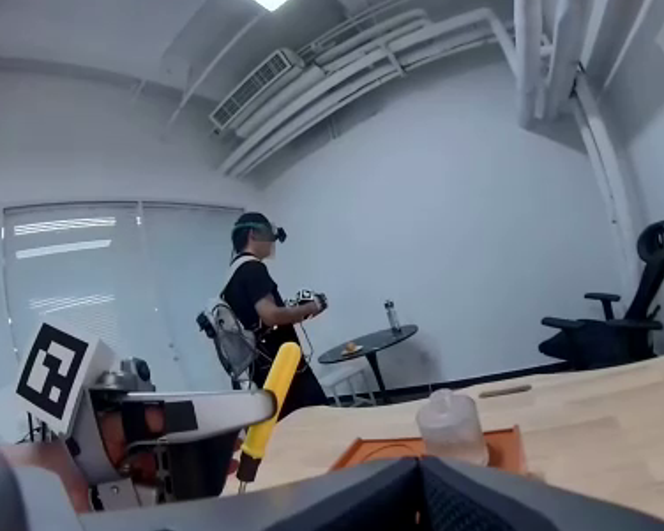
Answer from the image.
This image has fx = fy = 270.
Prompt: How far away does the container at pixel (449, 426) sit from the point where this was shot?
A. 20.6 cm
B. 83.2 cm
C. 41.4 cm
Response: A. 20.6 cm

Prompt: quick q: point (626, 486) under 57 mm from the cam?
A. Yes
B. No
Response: B. No

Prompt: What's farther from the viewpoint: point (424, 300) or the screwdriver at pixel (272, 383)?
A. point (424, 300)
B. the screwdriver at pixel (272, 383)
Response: A. point (424, 300)

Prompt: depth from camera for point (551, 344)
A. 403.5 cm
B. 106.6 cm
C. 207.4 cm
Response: B. 106.6 cm

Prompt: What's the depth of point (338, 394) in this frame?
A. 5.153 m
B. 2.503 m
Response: B. 2.503 m

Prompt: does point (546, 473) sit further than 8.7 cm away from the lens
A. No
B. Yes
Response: B. Yes

